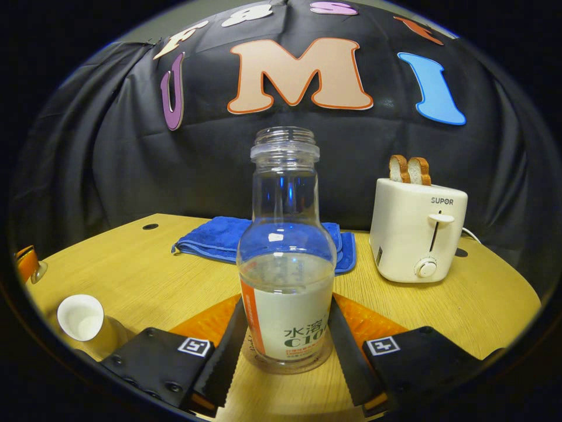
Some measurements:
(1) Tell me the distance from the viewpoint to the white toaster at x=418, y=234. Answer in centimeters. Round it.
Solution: Approximately 19 cm.
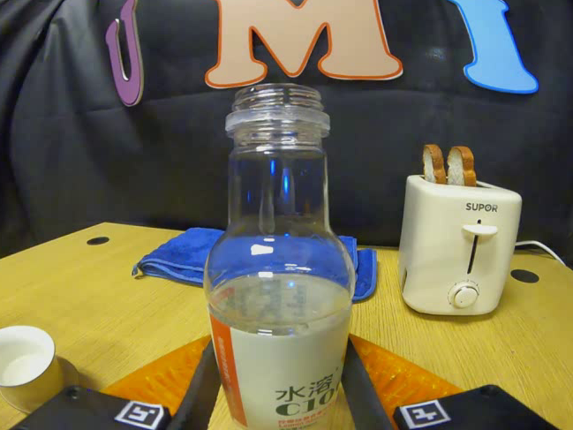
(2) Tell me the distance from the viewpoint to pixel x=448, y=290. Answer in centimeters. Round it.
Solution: Approximately 26 cm.
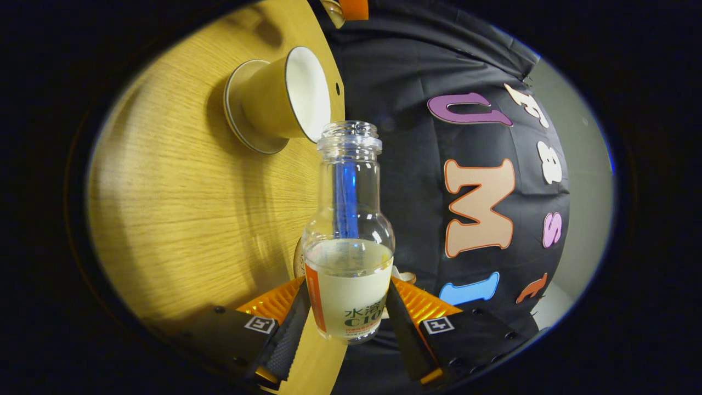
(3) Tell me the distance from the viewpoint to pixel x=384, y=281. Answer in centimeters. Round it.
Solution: Approximately 10 cm.
